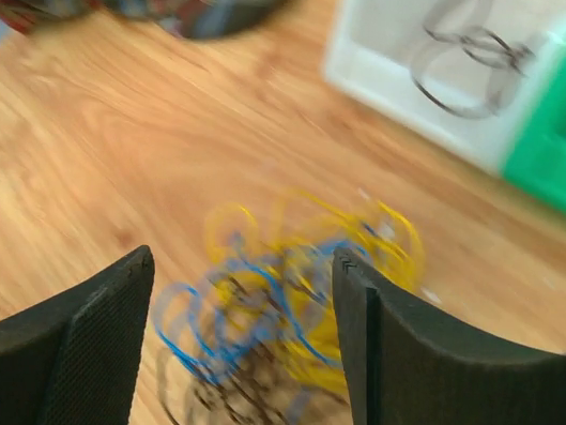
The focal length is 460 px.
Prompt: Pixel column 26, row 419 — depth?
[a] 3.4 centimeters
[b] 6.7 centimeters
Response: [b] 6.7 centimeters

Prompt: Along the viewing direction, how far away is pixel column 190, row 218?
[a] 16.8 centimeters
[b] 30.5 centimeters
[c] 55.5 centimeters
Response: [b] 30.5 centimeters

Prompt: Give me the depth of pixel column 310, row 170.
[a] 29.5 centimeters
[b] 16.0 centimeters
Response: [a] 29.5 centimeters

